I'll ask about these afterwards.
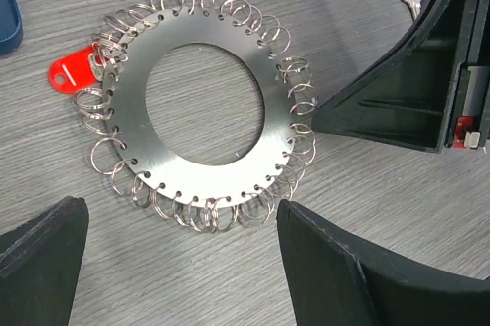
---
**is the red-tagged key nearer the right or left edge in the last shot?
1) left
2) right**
1)

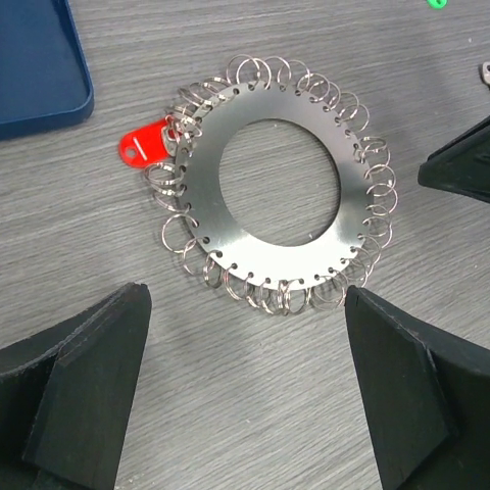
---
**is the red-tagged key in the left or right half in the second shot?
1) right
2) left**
2)

